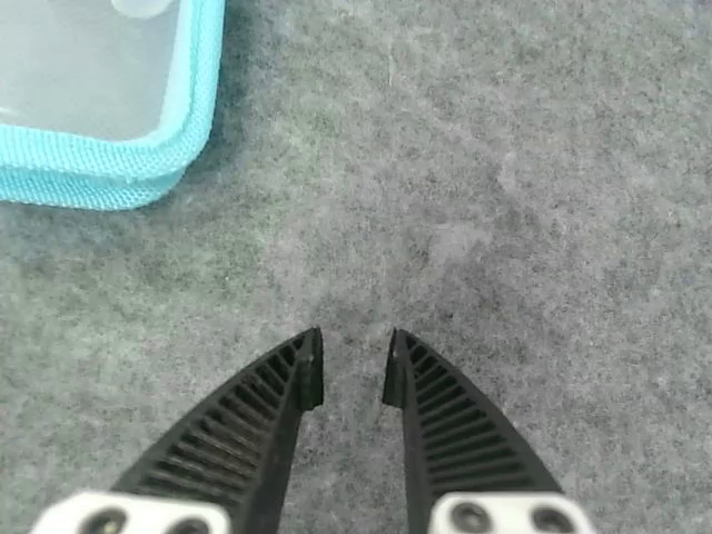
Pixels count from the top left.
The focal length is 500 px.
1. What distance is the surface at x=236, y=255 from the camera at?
15.7 centimetres
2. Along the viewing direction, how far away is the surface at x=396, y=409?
15.7 centimetres
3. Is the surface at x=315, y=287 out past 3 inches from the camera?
yes
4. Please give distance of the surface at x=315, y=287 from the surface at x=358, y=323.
1.8 centimetres
